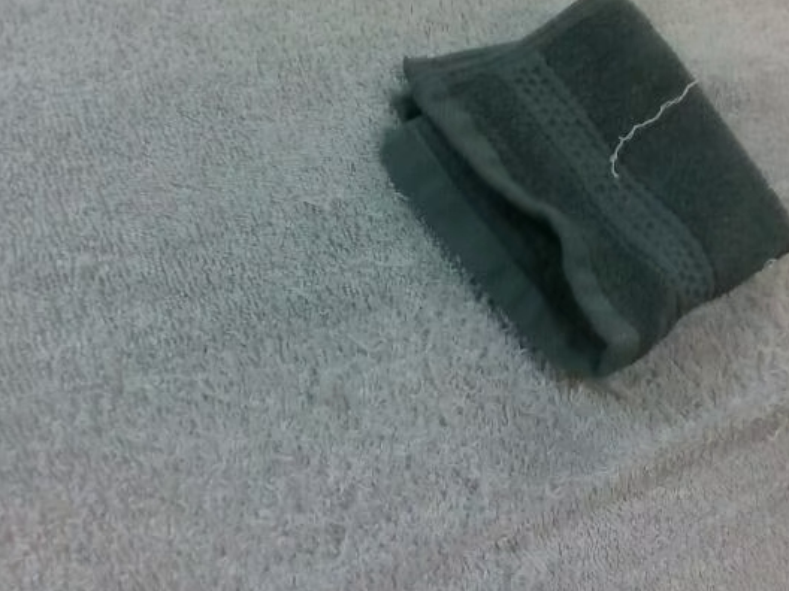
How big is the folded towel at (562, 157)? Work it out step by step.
Actual span ≈ 12.9 cm
Endpoints: (483, 47), (677, 319)
Span in pixels = √((677 - 483)² + (319 - 47)²) = 334 px
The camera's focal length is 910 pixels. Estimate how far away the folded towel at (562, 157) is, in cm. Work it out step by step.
Distance from the camera = focal length × actual span / span in pixels = 910 × 12.9 / 334 = 35.1 cm
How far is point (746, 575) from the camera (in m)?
0.328
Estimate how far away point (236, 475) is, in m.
0.265
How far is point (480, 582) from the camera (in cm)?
28.4
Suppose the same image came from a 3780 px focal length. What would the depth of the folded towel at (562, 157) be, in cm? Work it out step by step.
Distance from the camera = focal length × actual span / span in pixels = 3780 × 12.9 / 334 = 146.0 cm
